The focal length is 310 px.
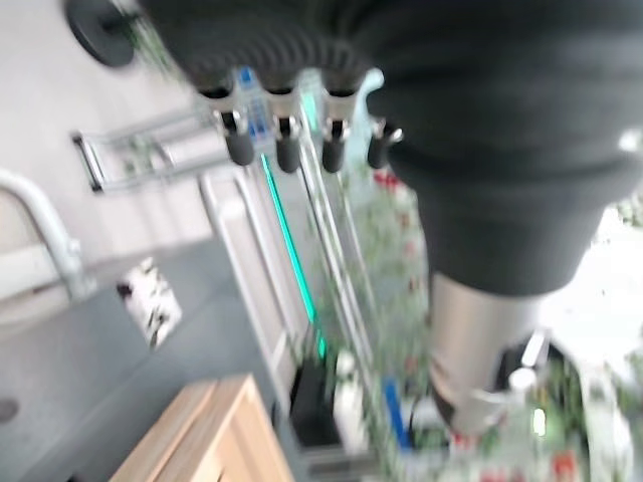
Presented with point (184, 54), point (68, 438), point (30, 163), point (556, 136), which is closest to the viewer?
point (556, 136)

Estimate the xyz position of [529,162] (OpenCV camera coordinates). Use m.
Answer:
(0.039, -0.019, 0.061)

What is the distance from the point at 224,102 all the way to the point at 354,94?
0.051m

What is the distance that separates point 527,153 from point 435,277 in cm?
4.8

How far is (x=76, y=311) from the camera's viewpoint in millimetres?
419

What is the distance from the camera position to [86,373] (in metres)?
0.410

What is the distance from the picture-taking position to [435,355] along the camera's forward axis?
0.488 feet

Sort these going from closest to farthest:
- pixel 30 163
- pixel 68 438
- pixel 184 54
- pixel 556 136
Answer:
pixel 556 136, pixel 184 54, pixel 68 438, pixel 30 163

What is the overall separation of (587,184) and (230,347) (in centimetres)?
74.6

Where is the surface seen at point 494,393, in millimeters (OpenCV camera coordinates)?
(74, 60, 141)

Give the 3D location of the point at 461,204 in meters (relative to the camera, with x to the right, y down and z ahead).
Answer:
(0.030, -0.013, 0.072)

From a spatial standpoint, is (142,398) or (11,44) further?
(11,44)

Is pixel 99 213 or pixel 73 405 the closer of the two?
pixel 73 405

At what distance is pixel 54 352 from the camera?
1.239 feet

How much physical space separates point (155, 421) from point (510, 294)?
57.1 cm

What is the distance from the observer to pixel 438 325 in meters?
0.134

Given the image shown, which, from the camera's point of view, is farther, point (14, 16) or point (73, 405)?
point (14, 16)

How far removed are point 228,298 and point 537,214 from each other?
29.69 inches

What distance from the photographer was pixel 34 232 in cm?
90.0

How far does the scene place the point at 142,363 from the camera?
494 mm

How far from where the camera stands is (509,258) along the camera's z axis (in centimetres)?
7.9

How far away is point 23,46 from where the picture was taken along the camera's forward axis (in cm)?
98.0
